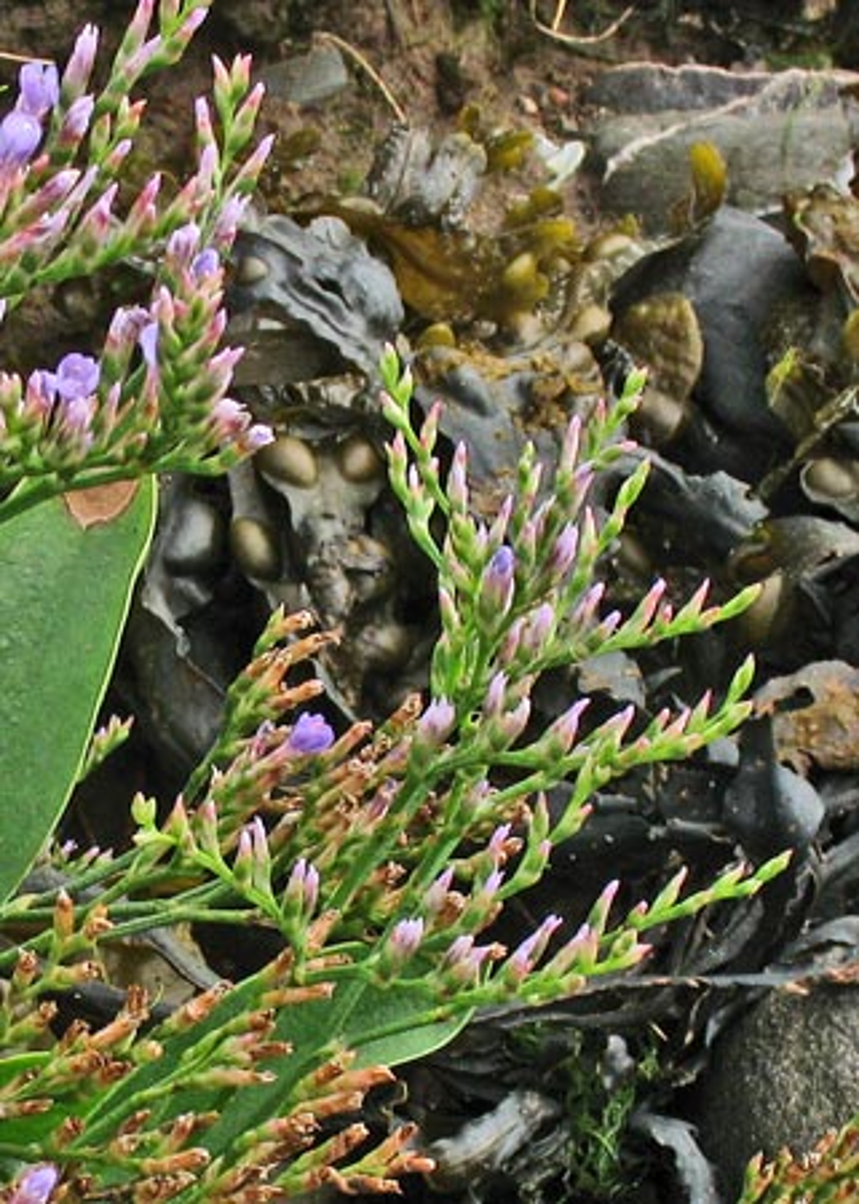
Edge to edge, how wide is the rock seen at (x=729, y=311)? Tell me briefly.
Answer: Looks like 4.2 centimeters.
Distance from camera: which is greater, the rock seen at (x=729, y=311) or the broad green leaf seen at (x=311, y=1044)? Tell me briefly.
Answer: The rock.
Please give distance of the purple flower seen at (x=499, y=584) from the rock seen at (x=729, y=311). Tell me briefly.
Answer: Just about 29.4 centimeters.
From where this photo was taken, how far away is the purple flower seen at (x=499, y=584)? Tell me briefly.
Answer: Around 36.6 centimeters.
